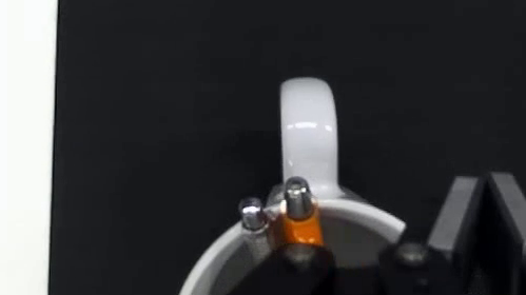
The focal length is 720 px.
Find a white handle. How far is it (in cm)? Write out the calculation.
Position in the image: (309, 142)
Edge pixels: (282, 140), (336, 136)
Apparent size = √((336 - 282)² + (140 - 136)²) = 54 px
Real size ≈ 1.7 cm
Distance = focal length · real size / apparent size = 720 · 1.7 / 54 = 22.7 cm
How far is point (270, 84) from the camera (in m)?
0.305
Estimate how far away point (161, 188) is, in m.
0.302
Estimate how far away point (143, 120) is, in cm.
30.1
